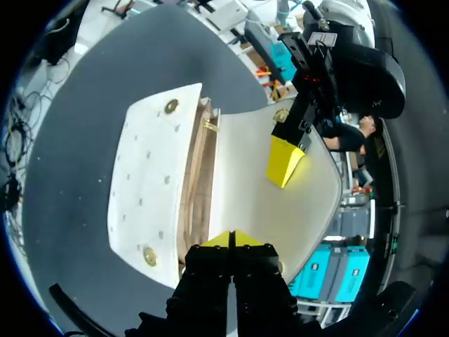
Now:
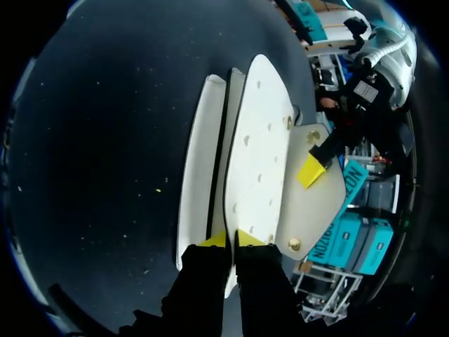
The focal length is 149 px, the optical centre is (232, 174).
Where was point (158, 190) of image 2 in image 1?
[100, 181]
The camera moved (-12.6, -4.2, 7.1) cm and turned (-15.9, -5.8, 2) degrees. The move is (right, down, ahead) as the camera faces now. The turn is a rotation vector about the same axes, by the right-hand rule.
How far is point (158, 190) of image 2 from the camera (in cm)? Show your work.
Same point in image 1: (100, 181)
Lens distortion: too large to triangulate
Depth by eye ≈ 10.4 cm
